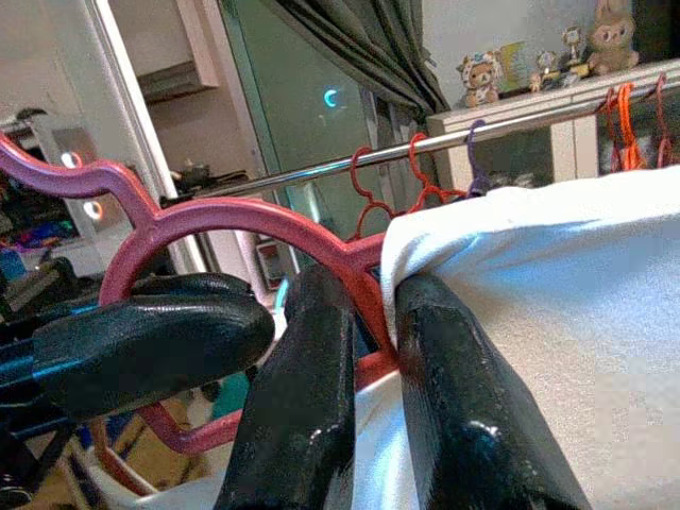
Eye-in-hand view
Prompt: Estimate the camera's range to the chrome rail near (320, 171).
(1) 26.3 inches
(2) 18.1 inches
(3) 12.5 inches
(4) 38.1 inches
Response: 1

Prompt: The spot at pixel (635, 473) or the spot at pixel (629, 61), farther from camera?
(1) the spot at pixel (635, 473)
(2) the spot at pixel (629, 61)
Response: 2

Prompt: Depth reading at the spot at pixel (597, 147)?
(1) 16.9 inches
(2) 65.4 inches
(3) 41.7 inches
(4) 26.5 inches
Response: 3

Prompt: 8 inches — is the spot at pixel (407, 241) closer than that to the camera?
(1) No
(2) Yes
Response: 2

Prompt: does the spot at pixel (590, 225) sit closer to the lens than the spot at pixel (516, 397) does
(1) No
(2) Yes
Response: 1

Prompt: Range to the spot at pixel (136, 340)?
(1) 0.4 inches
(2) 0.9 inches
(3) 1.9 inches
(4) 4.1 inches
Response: 4

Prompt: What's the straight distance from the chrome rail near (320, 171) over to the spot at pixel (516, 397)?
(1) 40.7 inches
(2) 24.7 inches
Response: 2

